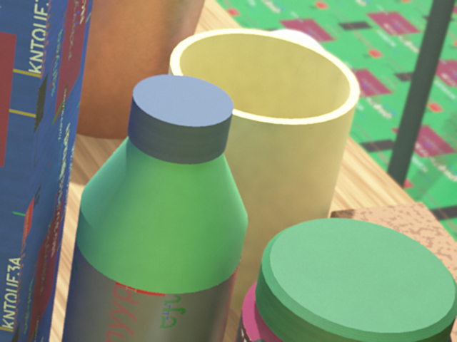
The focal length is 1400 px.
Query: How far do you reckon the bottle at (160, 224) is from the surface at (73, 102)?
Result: 2.0 inches.
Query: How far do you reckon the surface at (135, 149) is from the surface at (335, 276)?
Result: 2.8 inches.
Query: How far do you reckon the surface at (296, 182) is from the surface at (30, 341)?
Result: 4.8 inches.
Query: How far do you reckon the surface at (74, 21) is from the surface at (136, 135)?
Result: 1.5 inches.
